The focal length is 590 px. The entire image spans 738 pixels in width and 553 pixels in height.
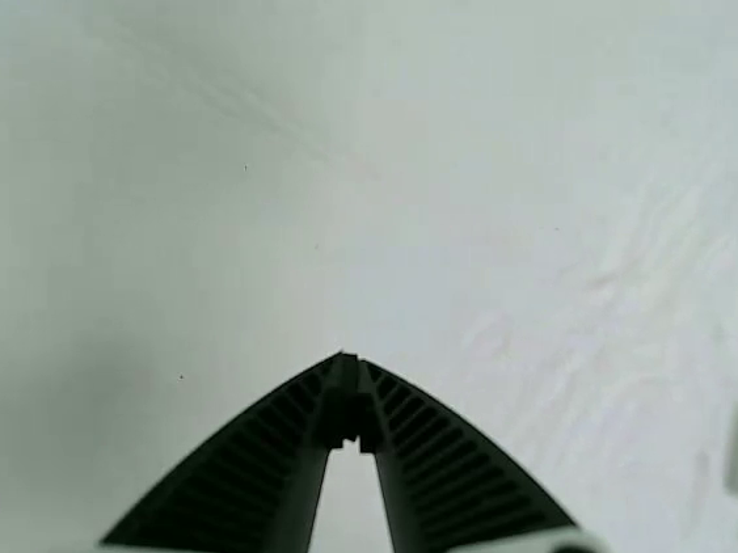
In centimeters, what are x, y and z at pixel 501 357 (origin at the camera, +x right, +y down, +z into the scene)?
(5.0, 3.0, 22.1)

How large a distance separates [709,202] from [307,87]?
158 mm

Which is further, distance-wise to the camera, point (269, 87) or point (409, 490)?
point (269, 87)

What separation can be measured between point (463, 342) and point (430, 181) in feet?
0.206

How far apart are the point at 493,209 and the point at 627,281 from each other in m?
0.056

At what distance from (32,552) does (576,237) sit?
0.798ft

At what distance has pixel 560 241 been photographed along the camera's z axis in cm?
22.1

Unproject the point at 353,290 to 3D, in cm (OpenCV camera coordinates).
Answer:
(-0.6, 0.5, 22.7)

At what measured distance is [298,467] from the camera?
0.318 ft

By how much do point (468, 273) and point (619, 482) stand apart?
9.5 centimetres

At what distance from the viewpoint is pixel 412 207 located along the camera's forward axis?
0.227 meters

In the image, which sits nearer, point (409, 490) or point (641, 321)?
point (409, 490)

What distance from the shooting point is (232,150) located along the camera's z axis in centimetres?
23.5

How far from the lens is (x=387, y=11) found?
23.2cm

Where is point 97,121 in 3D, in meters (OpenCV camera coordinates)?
(-0.107, -0.061, 0.240)

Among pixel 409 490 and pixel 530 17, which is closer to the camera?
pixel 409 490

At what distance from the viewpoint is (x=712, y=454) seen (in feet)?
0.695

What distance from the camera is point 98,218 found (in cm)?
23.8

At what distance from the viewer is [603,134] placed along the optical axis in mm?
222

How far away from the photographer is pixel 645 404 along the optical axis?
215mm
